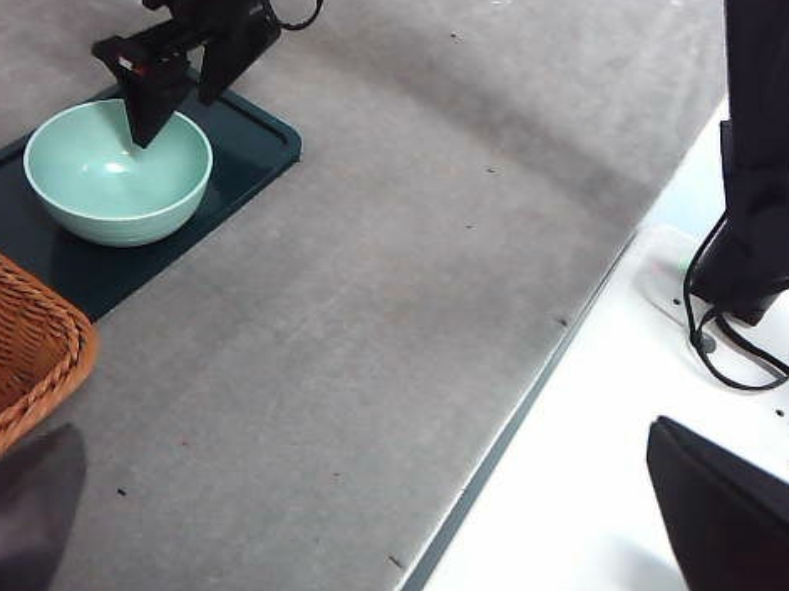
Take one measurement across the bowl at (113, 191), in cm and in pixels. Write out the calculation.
Physical size ≈ 11.9 cm
Edge pixels: (26, 152), (204, 194)
Size in pixels = √((204 − 26)² + (194 − 152)²) = 183 px
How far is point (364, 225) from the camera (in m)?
0.59
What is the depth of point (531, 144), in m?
0.68
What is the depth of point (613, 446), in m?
0.49
